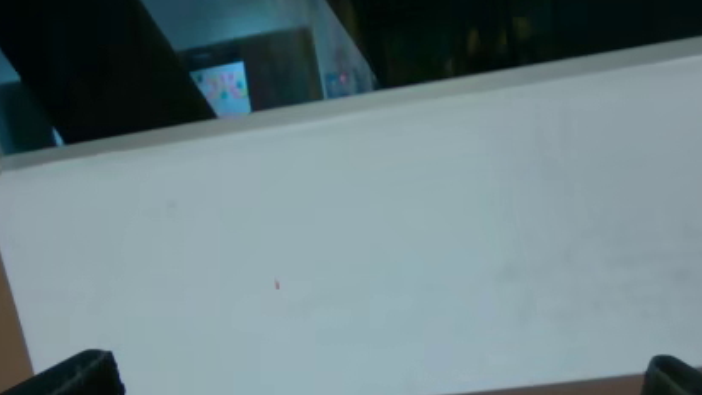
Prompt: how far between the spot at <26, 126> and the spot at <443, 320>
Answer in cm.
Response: about 57.6 cm

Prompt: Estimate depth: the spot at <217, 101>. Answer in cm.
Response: about 67.6 cm

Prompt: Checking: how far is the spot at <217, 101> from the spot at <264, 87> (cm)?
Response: about 6.2 cm

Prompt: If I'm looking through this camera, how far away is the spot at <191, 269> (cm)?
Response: about 68.7 cm

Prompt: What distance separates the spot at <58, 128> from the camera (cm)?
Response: about 70.8 cm

